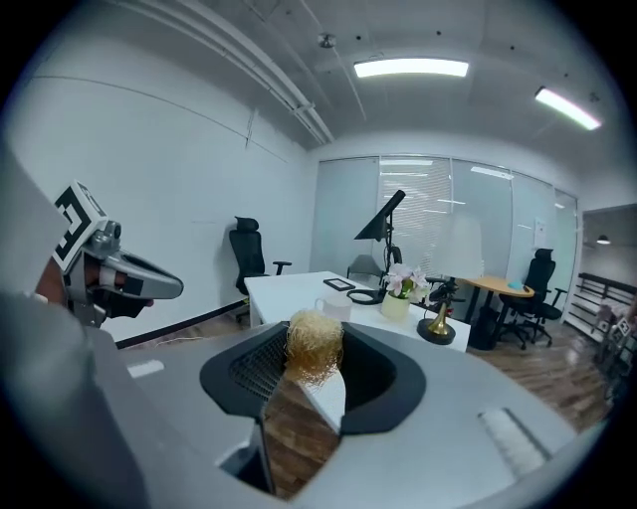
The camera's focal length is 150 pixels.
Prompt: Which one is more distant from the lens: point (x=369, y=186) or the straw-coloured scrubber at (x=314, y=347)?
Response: point (x=369, y=186)

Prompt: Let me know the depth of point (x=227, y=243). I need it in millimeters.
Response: The depth is 1554 mm.

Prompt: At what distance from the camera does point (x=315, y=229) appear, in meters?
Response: Looks like 2.704 m.

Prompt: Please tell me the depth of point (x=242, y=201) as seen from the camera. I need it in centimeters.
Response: Point (x=242, y=201) sits about 164.1 cm away.

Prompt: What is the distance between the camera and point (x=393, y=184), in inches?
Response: It's 79.3 in away.

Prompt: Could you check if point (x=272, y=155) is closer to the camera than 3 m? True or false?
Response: True.

